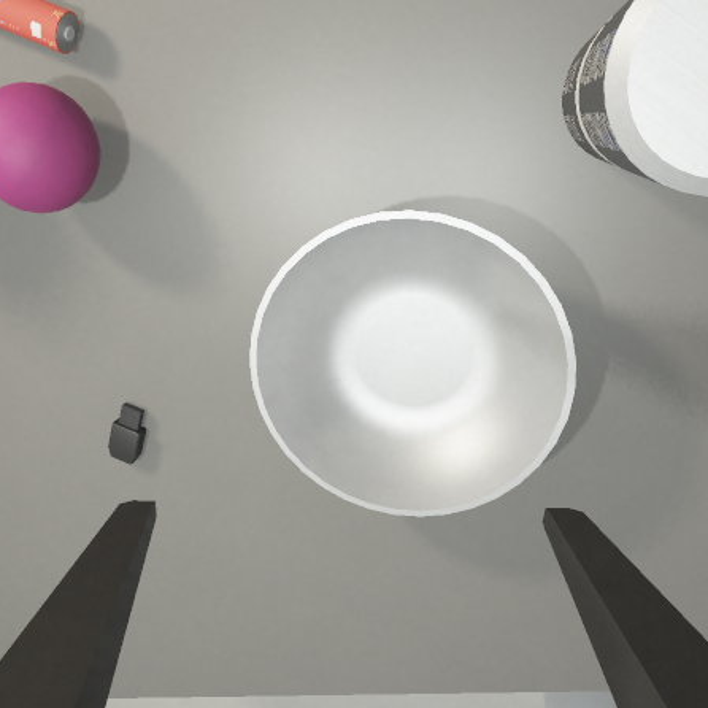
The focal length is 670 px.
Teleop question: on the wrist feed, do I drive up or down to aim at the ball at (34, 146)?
Up
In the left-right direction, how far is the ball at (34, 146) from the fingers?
Left 124 mm
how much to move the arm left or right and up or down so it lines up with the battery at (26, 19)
Left 135 mm / up 94 mm
